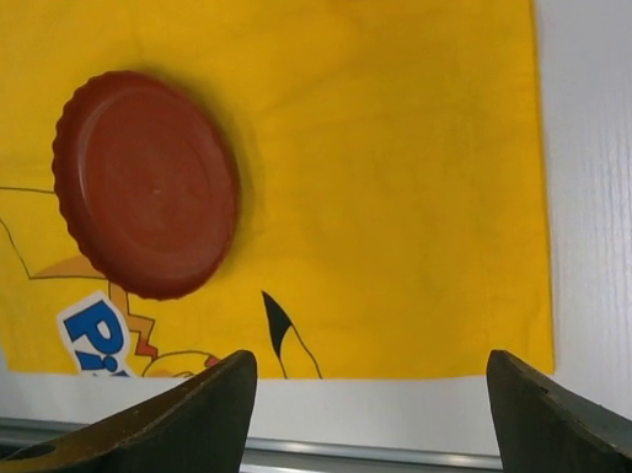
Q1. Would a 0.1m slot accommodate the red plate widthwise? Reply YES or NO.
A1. NO

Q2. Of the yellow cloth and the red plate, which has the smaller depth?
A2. the yellow cloth

